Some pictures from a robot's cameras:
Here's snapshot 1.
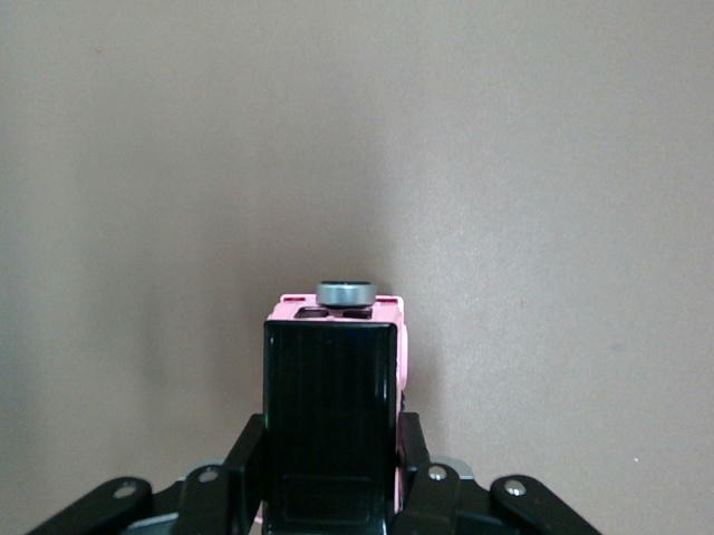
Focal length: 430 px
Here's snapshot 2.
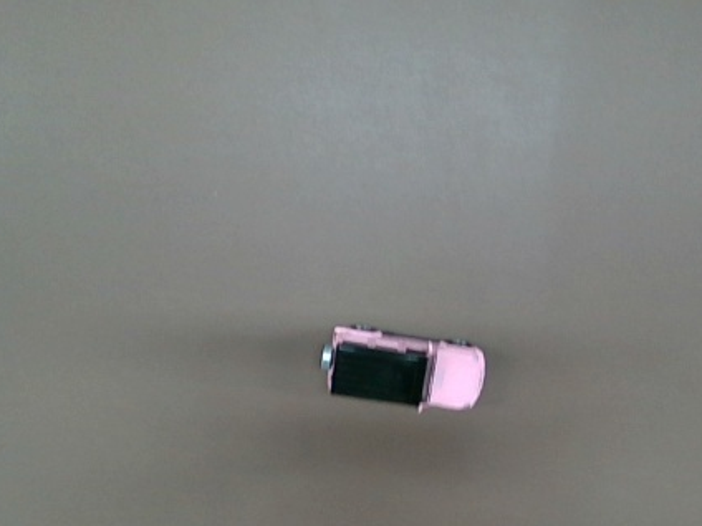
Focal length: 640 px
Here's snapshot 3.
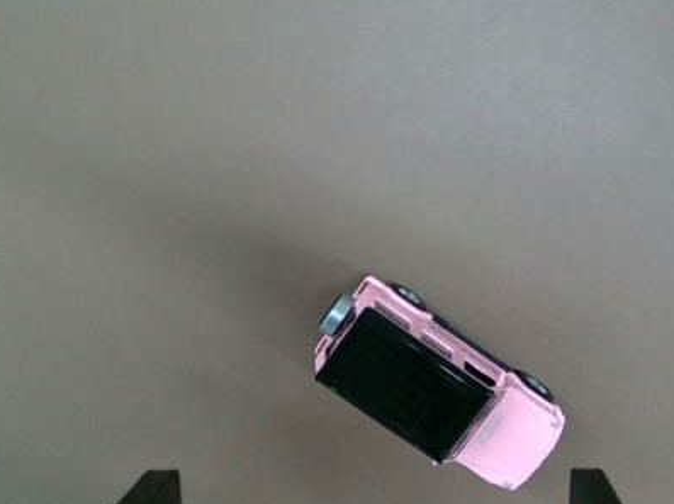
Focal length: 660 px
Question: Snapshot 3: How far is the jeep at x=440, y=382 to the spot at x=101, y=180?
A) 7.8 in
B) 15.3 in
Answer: A

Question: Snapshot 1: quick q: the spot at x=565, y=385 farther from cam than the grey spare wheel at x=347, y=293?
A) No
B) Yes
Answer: B

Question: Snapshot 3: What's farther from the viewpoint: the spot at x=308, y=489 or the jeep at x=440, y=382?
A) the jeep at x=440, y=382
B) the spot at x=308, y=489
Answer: B

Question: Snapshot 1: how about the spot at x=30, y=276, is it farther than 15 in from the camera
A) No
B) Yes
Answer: A

